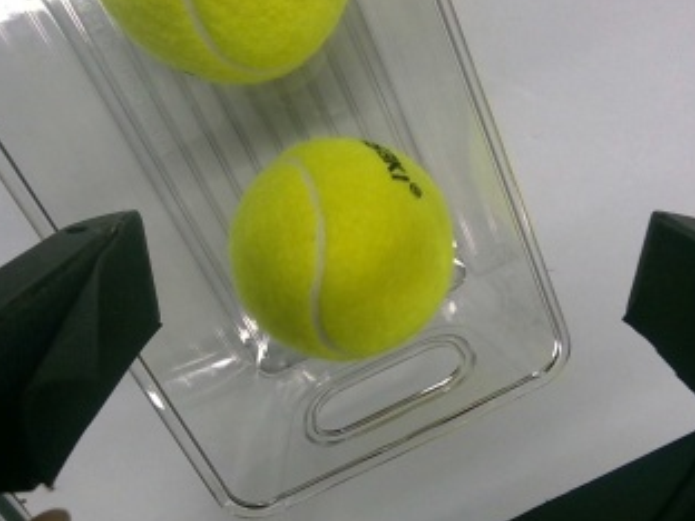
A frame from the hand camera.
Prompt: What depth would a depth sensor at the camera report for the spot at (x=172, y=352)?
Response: 19.0 cm

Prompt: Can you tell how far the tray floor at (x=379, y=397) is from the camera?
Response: 20.5 cm

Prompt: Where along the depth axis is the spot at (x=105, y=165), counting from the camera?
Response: 17.0 cm

